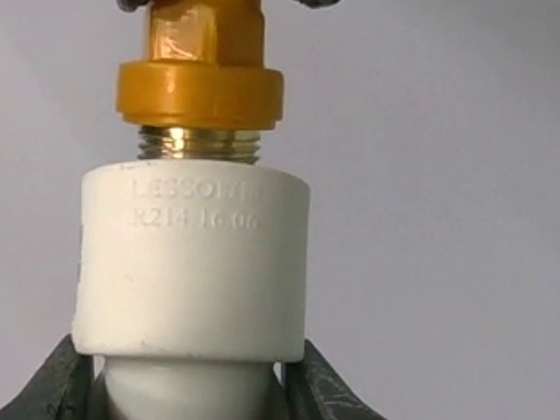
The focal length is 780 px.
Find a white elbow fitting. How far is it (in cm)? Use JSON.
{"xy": [194, 223], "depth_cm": 11.3}
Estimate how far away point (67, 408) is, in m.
0.10
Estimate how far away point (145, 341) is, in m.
0.11
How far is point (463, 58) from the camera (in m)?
0.72
